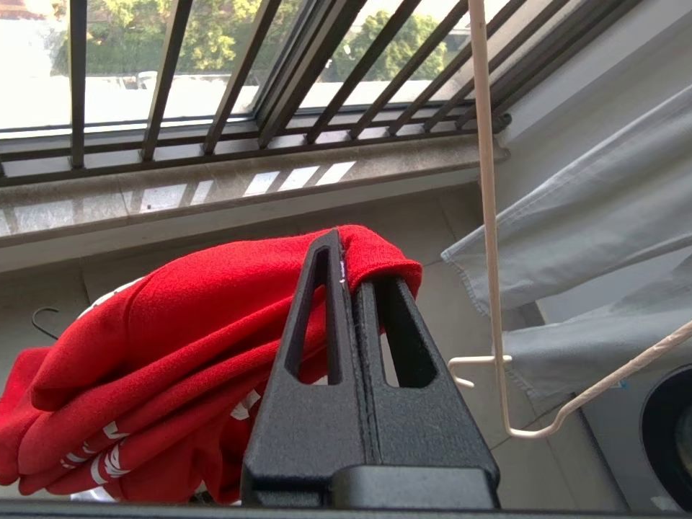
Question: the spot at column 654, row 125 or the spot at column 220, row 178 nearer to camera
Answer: the spot at column 654, row 125

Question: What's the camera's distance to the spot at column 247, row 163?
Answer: 109.9 cm

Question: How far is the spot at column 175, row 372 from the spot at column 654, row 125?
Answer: 84.6 cm

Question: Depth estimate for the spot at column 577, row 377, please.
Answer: 91.7 cm

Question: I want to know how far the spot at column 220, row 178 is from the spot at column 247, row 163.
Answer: 8.2 cm

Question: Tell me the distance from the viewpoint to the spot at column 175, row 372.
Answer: 12.6 cm

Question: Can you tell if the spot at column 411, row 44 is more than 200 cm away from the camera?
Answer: no

